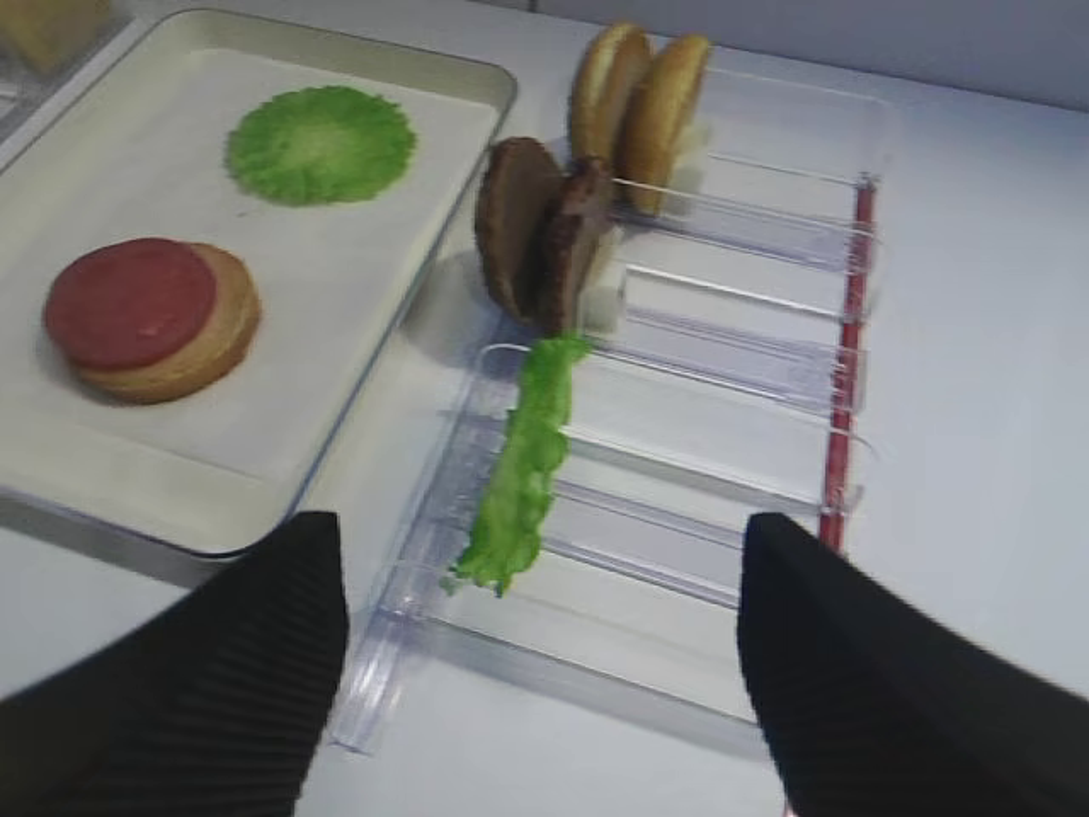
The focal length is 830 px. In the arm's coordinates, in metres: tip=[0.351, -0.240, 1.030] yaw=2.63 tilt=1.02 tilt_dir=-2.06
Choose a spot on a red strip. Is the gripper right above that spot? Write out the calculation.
Red strip: pixel (838, 463)
Where the gripper would land: below the image
Gap right in the image ≈ 0.132 m
Gap up in the image ≈ 0.152 m
Image right, in the arm's axes = (cos(yaw), sin(yaw)) = (cos(2.63), sin(2.63)) = (-0.872, 0.490)
Image up, in the arm's axes = (-sin(yaw), cos(yaw)) = (-0.490, -0.872)
Move = gap right × image right + gap up × image up = 0.132 × (-0.872, 0.490) + 0.152 × (-0.490, -0.872) = (-0.190, -0.068) m
Target = tip + move = (0.351, -0.240) + (-0.190, -0.068) = (0.161, -0.308) m
Distance to move = √((-0.190)² + (-0.068)²) = 0.202 m
Lined up (within 0.02 m)? 0.202 ≥ 0.02, so no
